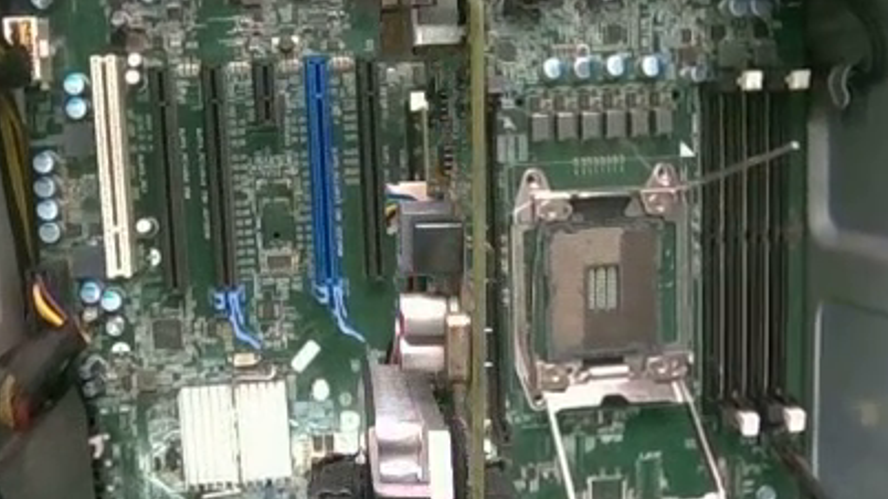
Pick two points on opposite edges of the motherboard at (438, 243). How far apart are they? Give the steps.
Physical size ~ 31.3 cm
Opposite edges: (57, 270), (802, 218)
Apparent size = sqrt((802 - 57)**2 + (270 - 218)**2) = 747 px
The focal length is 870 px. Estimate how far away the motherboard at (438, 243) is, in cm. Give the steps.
Depth = focal length * physical size / apparent size = 870 * 31.3 / 747 = 36.5 cm
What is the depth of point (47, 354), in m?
0.291
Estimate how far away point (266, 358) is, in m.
0.359
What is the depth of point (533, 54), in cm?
35.6
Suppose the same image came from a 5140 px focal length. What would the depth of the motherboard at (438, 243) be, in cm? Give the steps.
Depth = focal length * physical size / apparent size = 5140 * 31.3 / 747 = 215.4 cm
